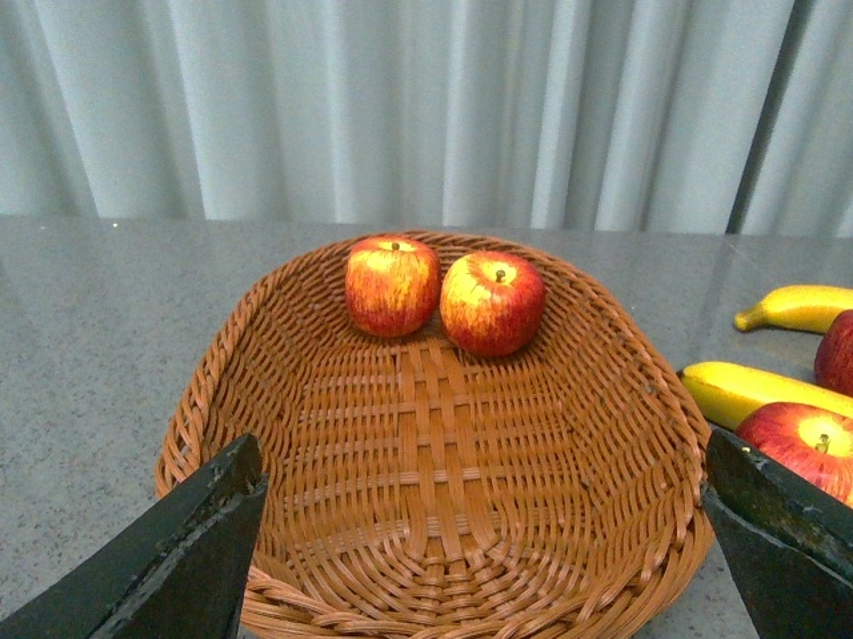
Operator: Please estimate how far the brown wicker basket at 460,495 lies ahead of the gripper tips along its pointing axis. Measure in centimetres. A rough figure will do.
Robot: about 11 centimetres
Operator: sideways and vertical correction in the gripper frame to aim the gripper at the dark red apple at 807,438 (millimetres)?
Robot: 165 millimetres to the right, 95 millimetres down
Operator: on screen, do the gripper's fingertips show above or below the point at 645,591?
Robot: above
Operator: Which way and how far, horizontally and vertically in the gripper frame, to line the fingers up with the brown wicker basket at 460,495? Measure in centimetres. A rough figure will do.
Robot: 1 centimetre to the right, 14 centimetres down
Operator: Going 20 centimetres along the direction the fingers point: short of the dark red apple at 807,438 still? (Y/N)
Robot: N
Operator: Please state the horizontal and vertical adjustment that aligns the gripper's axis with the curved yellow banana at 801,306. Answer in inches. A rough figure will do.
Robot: 12 inches to the right, 5 inches down
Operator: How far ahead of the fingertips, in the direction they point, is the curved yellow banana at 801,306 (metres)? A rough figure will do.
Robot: about 0.30 metres
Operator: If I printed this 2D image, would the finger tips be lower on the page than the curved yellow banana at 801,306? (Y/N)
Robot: Y
